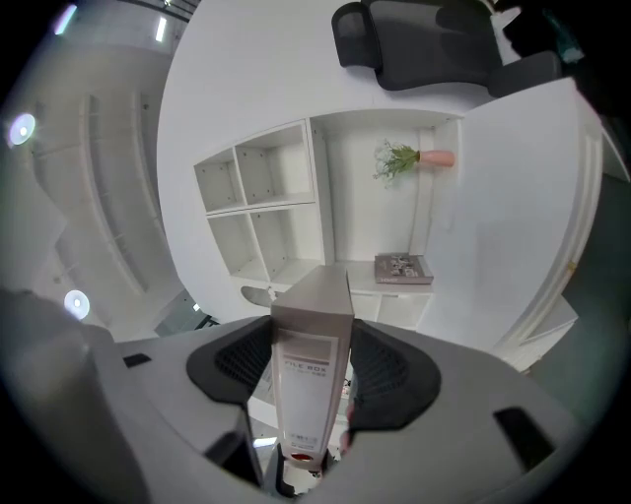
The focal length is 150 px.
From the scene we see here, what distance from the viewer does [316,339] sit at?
0.092 metres

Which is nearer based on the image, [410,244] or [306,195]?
[306,195]

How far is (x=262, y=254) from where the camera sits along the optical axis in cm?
73.6

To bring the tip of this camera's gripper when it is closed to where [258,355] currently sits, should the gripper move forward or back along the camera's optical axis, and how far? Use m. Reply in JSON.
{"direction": "back", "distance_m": 0.027}

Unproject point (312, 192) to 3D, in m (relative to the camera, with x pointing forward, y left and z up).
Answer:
(0.508, 0.011, 0.202)

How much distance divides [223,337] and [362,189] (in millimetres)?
761

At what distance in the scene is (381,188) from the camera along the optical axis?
0.654m

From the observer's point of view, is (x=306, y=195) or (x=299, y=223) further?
(x=299, y=223)

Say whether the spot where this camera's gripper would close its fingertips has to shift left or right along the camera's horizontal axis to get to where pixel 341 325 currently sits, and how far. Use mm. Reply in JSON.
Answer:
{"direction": "right", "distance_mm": 24}

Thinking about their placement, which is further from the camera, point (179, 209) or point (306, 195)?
point (179, 209)

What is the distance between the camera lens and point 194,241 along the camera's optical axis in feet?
4.191

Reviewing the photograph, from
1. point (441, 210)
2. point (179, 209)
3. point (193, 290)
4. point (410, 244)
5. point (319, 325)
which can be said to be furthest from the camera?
point (193, 290)

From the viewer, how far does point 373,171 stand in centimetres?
62.8

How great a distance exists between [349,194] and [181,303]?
468.5 centimetres

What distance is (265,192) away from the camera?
0.723 m

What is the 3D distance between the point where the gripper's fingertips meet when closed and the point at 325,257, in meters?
0.555

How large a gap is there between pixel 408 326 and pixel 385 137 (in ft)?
3.232

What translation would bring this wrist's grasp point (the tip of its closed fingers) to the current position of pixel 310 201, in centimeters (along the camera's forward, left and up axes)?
(42.6, 1.1, 23.0)

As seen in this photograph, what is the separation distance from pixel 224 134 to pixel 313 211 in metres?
0.723

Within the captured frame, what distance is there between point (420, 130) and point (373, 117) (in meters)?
0.266

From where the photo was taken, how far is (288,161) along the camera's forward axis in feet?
2.302

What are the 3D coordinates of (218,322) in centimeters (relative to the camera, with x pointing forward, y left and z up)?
(237.8, 184.3, -140.2)

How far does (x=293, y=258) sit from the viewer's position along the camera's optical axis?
1.003m

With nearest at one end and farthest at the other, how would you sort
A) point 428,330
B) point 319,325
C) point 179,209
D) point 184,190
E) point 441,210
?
point 319,325
point 441,210
point 428,330
point 184,190
point 179,209

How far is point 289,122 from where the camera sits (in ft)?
1.339

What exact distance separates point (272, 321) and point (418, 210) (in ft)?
2.614

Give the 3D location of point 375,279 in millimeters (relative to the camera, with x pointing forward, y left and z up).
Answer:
(704, -300, -150)
